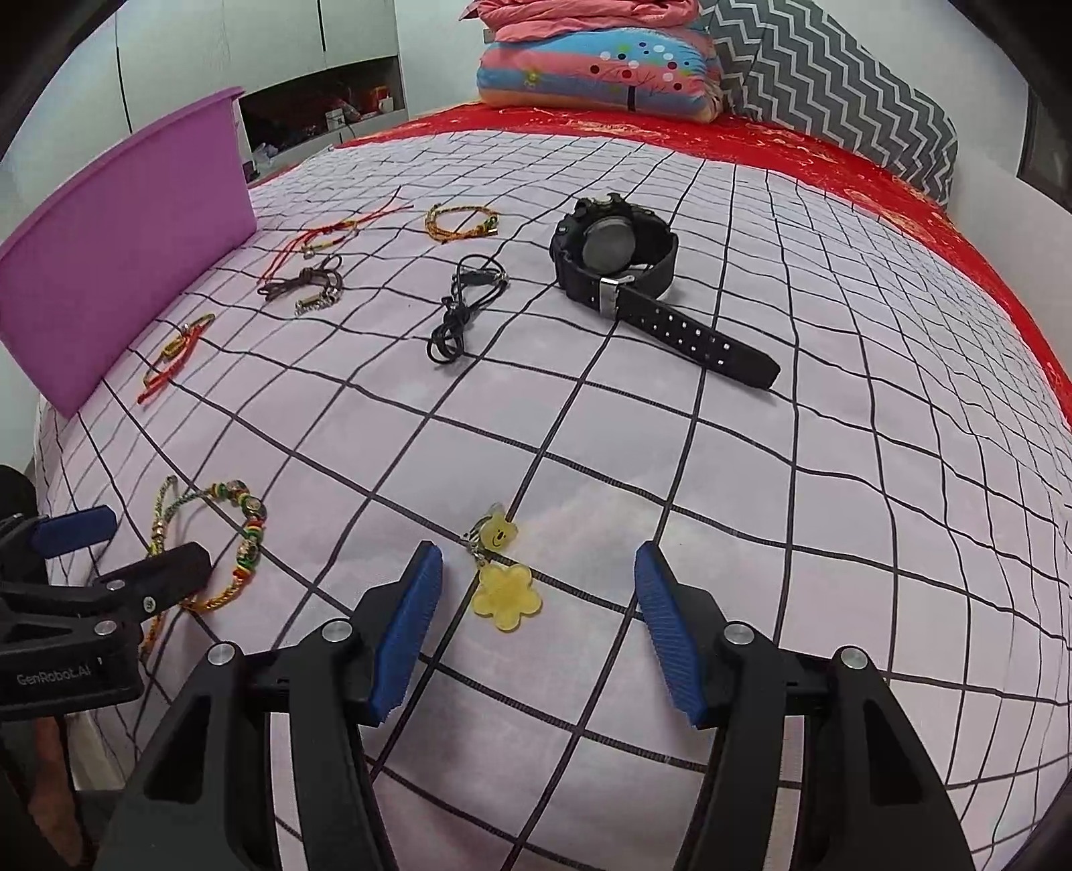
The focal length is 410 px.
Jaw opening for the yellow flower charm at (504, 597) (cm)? ~2.0 centimetres
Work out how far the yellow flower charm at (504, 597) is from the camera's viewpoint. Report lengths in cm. ~11.7 centimetres
